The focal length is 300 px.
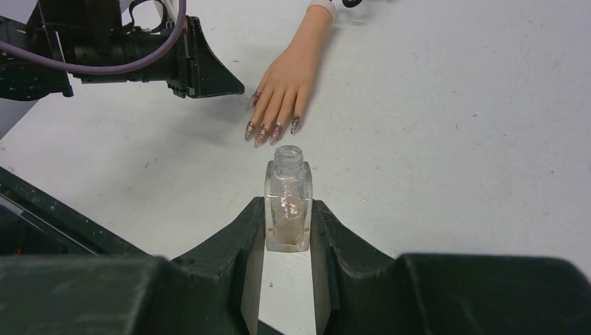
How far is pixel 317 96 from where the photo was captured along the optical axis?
18.30 inches

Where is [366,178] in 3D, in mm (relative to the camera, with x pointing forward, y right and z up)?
(384, 92, -14)

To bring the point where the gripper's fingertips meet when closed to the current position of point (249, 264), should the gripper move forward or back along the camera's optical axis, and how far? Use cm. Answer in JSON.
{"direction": "back", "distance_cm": 6.5}

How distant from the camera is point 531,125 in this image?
1.212ft

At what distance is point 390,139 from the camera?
40.2cm

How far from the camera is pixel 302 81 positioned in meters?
0.445

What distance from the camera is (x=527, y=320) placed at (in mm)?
29

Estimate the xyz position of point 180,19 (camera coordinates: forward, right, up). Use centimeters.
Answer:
(34.1, -12.9, 16.7)

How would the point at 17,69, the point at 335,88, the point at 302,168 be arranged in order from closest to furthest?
the point at 302,168 < the point at 17,69 < the point at 335,88

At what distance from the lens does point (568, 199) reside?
0.321 metres

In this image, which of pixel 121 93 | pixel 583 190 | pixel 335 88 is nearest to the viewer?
pixel 583 190

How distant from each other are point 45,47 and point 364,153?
374 mm

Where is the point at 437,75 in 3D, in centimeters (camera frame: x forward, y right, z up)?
(43.6, 20.9, 13.2)

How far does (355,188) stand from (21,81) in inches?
14.65

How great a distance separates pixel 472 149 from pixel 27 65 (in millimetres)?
490

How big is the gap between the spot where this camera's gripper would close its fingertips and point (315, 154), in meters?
0.272

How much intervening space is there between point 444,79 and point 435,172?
15.3 centimetres

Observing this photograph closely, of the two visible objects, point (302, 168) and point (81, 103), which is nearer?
point (302, 168)

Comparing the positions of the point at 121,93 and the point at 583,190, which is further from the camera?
the point at 121,93

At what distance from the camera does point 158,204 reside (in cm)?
43.5

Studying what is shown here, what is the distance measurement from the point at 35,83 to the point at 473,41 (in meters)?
0.561

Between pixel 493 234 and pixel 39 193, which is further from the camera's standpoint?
pixel 39 193

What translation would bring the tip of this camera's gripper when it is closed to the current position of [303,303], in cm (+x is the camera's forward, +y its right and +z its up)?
(18.3, 1.4, -13.2)

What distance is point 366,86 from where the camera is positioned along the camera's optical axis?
454mm

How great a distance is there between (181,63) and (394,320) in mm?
393

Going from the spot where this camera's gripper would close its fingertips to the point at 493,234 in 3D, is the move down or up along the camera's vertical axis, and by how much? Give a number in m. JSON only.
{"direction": "down", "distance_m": 0.054}

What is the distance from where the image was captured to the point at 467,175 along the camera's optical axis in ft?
1.173
